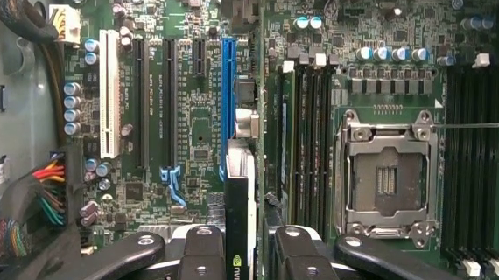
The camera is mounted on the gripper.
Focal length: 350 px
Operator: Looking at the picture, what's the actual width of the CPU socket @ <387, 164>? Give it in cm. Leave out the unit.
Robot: 7.6
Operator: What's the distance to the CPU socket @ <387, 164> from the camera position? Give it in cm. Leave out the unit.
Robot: 24.8
